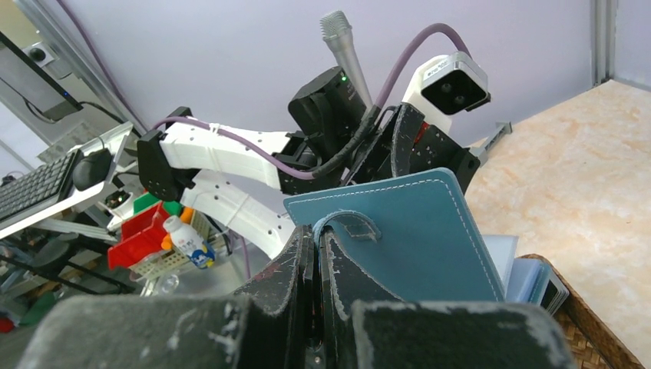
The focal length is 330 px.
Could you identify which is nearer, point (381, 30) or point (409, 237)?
point (409, 237)

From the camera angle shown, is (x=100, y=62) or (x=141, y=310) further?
(x=100, y=62)

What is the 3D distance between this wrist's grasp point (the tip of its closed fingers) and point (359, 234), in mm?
21

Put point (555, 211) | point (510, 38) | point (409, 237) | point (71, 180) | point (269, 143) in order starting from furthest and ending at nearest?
point (510, 38) → point (71, 180) → point (555, 211) → point (269, 143) → point (409, 237)

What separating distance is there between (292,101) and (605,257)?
0.490 metres

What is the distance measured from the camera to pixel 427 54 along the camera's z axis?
0.726m

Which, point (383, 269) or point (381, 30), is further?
point (381, 30)

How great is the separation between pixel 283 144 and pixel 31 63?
0.464 metres

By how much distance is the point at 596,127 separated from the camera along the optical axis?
65.9 cm

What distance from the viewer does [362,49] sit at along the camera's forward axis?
710mm

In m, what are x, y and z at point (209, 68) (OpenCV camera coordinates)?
(-0.243, -0.249, 0.693)

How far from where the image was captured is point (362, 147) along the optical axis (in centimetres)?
32.5

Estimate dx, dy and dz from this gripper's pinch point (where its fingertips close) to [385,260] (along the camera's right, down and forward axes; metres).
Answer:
(0.032, 0.014, 0.005)

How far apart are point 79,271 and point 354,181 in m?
3.126

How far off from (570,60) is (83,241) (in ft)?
9.144

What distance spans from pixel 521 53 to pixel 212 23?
0.680 metres

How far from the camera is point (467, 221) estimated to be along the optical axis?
0.128 m

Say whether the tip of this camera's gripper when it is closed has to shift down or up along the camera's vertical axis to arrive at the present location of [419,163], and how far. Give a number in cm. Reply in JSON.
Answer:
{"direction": "up", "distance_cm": 4.1}

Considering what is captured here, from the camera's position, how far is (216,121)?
0.753 meters

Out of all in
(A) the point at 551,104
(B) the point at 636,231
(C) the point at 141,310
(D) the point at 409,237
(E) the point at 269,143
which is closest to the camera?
(C) the point at 141,310

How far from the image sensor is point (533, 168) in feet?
2.142

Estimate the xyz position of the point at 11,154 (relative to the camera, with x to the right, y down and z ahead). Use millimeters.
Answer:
(-2788, -283, 2917)

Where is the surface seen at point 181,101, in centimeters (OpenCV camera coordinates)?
(-31.4, -18.6, 72.0)

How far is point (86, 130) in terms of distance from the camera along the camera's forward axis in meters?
2.635

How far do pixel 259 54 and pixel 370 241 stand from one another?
0.636m

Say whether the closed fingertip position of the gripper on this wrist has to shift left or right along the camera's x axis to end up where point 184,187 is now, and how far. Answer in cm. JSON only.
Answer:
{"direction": "left", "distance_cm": 21.2}

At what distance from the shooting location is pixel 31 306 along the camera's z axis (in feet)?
10.010
